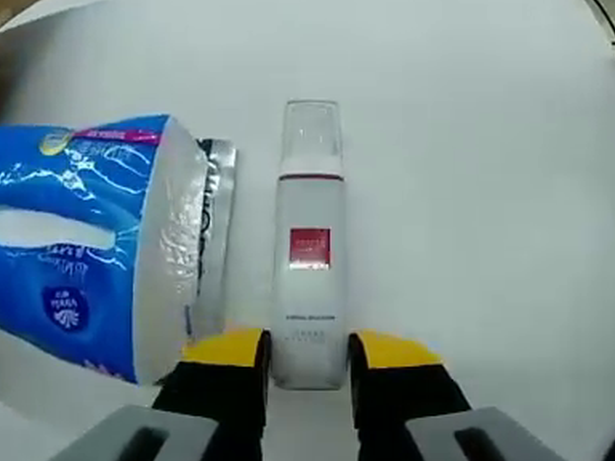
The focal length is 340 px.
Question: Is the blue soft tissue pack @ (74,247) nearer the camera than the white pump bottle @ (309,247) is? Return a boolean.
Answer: true

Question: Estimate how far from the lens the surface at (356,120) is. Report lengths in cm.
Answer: roughly 17.3 centimetres

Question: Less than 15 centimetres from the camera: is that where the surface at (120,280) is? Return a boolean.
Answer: true

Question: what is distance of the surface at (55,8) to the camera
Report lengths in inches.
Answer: roughly 8.1 inches

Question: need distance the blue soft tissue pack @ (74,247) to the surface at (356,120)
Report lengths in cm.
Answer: roughly 14.7 centimetres

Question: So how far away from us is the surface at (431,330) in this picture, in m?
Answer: roughly 0.149 metres

